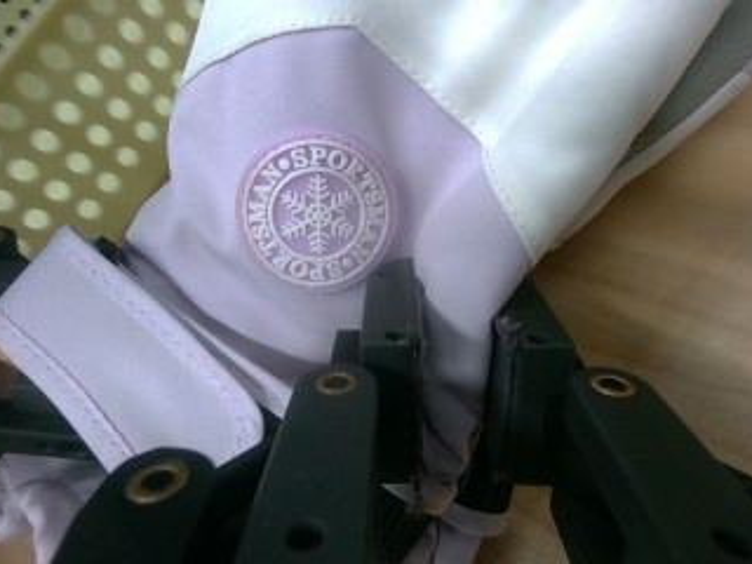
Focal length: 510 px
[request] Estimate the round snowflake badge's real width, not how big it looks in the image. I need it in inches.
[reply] Probably around 1.0 in.
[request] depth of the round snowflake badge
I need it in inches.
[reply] Roughly 3.5 in.
